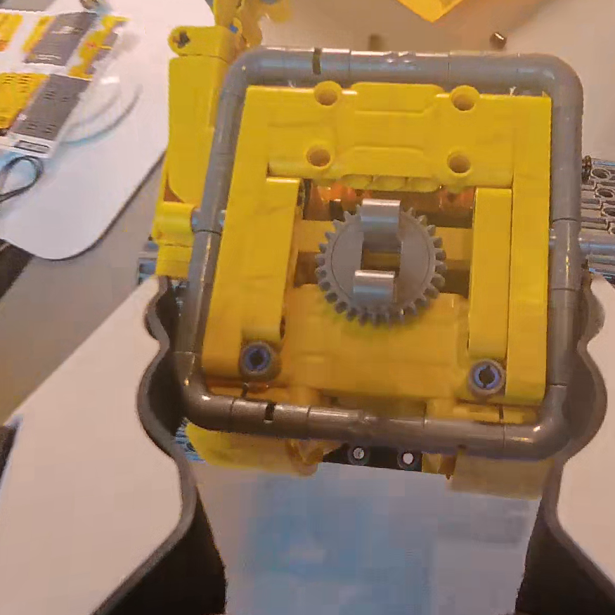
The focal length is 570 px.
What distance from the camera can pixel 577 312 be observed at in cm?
11.5

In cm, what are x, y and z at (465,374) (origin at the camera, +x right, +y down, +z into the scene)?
(3.5, 1.4, 11.6)

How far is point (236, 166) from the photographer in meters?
0.136

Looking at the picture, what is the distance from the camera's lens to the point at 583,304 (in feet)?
0.372

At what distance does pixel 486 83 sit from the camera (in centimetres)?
13.3

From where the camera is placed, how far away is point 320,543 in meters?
0.264

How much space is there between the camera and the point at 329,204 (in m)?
0.137

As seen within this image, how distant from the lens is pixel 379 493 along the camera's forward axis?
0.873ft

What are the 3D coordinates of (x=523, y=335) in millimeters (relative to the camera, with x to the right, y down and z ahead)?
(46, 6, 112)

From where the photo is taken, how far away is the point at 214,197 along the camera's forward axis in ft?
0.444

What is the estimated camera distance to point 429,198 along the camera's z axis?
131 millimetres
